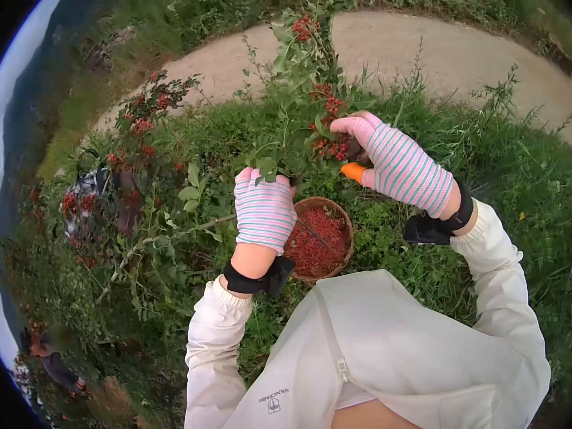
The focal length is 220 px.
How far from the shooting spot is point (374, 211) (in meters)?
1.061

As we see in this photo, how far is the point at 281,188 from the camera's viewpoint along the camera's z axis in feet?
0.965

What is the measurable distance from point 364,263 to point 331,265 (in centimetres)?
20.6

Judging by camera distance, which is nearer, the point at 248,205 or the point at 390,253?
the point at 248,205

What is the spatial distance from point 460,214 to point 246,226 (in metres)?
0.271

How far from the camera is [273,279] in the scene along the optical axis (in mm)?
307

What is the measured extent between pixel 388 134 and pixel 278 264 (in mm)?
225

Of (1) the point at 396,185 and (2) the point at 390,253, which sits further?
(2) the point at 390,253

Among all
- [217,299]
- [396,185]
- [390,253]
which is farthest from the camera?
[390,253]

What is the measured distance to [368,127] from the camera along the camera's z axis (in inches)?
7.97

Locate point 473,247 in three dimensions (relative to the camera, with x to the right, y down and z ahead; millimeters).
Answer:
(244, 45, 207)

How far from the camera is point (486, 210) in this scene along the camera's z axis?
194mm

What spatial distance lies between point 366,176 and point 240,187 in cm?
16.6

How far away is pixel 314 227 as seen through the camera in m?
1.199

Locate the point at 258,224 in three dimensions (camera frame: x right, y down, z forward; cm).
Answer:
(-3.6, 1.3, 29.0)

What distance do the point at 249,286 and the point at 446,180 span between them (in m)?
0.283

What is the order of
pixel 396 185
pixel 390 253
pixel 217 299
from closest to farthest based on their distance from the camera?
pixel 396 185
pixel 217 299
pixel 390 253

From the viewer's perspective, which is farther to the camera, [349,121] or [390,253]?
[390,253]

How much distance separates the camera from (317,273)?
118.5cm

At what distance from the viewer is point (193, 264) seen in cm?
136.4

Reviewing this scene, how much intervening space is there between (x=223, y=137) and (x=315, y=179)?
662 millimetres

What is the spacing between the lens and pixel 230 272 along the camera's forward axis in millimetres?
296

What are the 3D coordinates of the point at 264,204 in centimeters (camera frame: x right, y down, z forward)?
(-2.7, -1.3, 28.5)
